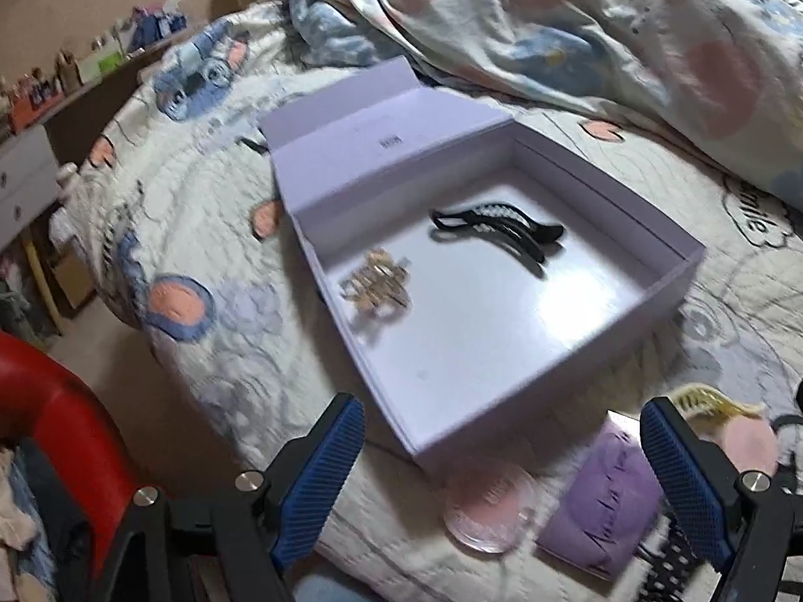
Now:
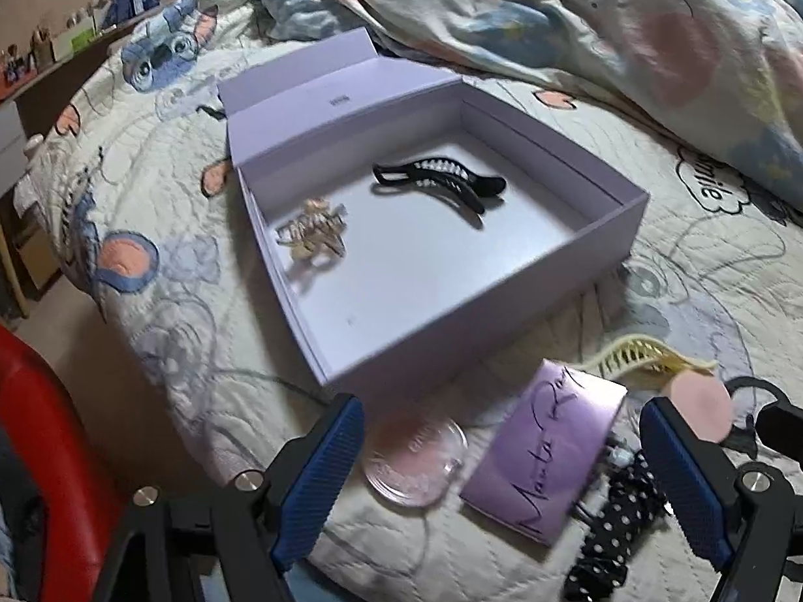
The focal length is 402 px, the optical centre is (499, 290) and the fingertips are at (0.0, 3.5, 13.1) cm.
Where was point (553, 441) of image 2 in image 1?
[621, 491]
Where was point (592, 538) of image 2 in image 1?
[654, 576]
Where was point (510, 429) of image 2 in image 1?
[581, 479]
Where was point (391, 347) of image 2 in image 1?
[477, 417]
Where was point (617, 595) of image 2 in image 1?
out of view
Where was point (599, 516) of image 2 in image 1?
[660, 556]
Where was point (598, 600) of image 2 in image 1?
out of view
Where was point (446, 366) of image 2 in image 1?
[519, 422]
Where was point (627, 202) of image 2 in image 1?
[688, 255]
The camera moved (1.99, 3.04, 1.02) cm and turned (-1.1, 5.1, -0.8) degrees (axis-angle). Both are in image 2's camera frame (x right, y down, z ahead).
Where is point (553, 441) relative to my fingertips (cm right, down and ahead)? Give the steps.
Match in image 1: (621, 491)
Lens distortion: too large to triangulate
Depth: about 18.6 cm
Right of the camera: about 2.6 cm
Down from the camera: about 7.4 cm
Offset = (right, down, depth) - fingertips = (2.6, 7.4, 18.6) - (0.0, 3.5, 13.1) = (2.6, 3.9, 5.5) cm
Would closing now pinch that exact spot? no
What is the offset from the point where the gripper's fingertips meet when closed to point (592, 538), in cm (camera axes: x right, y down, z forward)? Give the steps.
Match in image 1: (654, 576)
Lens distortion: too large to triangulate
Depth: about 15.0 cm
Right of the camera: about 4.1 cm
Down from the camera: about 11.0 cm
Offset = (right, down, depth) - fingertips = (4.1, 11.0, 15.0) - (0.0, 3.5, 13.1) = (4.1, 7.5, 1.9) cm
Would closing now pinch that exact spot? no
